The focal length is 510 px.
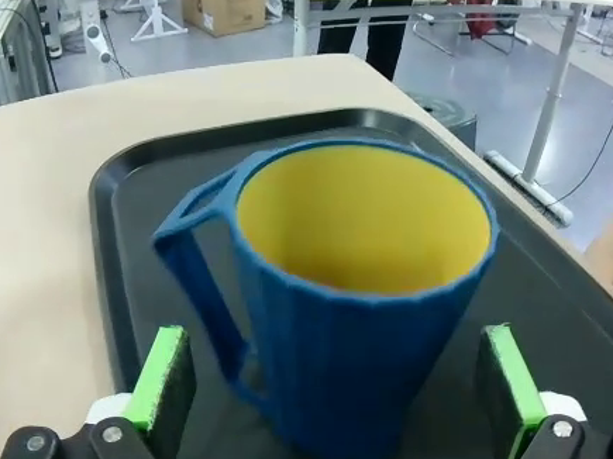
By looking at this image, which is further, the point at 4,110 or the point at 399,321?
the point at 4,110

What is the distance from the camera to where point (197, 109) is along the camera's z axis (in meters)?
0.447

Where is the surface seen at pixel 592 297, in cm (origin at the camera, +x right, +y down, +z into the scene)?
(17.0, 4.2, 26.8)

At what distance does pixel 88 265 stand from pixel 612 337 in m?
0.313

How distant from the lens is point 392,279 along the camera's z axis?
19.6cm

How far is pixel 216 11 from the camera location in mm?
2917

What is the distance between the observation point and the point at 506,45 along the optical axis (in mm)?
3235

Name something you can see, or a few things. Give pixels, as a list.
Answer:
- mug (355, 290)

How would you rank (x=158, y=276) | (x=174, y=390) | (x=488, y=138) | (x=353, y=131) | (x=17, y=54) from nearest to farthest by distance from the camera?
(x=174, y=390) → (x=158, y=276) → (x=353, y=131) → (x=17, y=54) → (x=488, y=138)

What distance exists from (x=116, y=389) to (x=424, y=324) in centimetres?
15.4

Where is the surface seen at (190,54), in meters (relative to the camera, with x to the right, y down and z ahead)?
(-0.676, -1.008, 2.776)

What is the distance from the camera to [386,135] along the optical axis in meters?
0.414

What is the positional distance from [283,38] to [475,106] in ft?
4.165

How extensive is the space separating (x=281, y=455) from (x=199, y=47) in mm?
2973

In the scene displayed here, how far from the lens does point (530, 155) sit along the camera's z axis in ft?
5.979

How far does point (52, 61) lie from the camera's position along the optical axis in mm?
2749

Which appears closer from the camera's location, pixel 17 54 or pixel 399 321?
pixel 399 321

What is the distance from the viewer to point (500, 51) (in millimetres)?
3138
